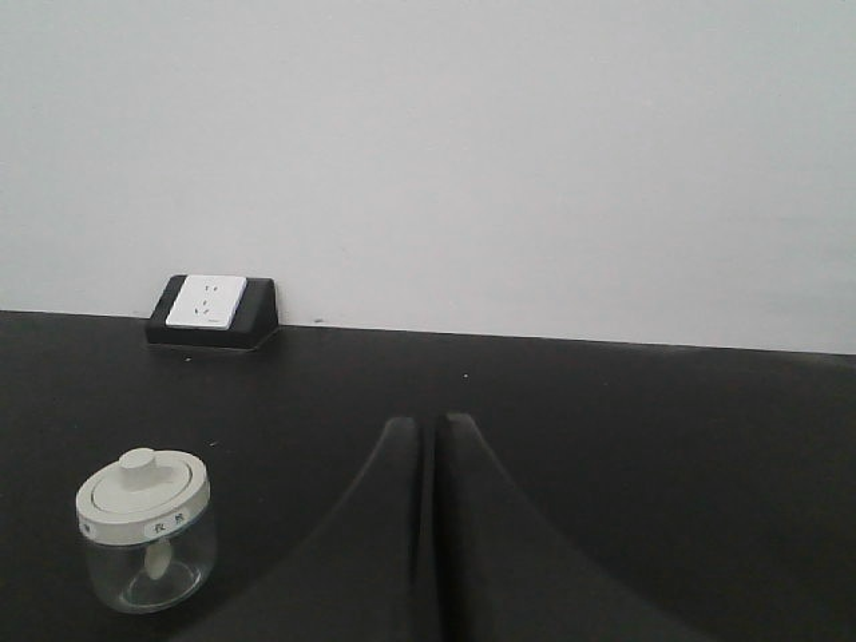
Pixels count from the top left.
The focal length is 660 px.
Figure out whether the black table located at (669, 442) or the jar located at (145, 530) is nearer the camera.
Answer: the jar
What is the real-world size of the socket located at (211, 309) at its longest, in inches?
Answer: 6.3 inches
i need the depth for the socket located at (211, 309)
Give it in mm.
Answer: 879 millimetres
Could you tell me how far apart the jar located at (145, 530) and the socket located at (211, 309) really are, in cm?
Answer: 49.7 centimetres
